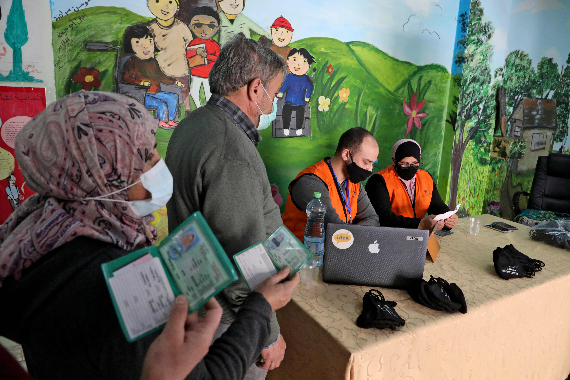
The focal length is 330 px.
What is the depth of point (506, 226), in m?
2.55
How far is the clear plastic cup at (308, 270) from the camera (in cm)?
150.3
